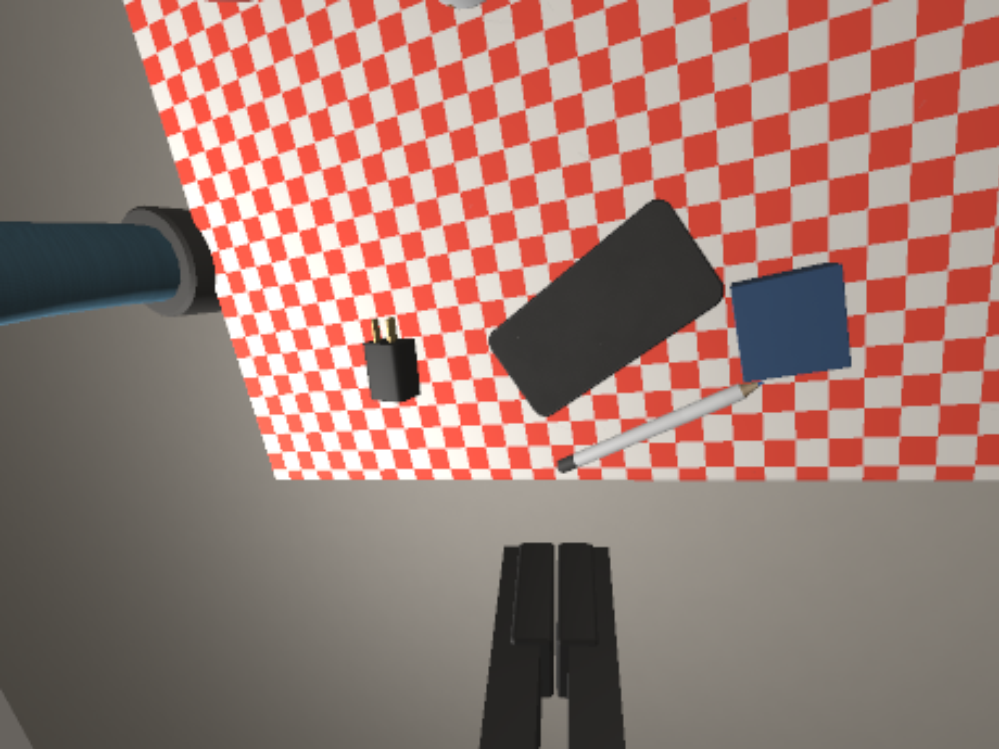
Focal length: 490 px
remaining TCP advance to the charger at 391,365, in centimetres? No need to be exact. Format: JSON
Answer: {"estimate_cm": 23}
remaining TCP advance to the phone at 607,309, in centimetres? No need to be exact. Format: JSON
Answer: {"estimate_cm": 22}
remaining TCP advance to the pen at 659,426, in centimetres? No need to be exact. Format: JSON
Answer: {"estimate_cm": 18}
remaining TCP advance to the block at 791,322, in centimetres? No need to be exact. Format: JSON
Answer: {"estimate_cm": 15}
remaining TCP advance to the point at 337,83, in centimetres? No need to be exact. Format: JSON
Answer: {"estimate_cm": 33}
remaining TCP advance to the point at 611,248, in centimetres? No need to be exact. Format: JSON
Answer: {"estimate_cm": 23}
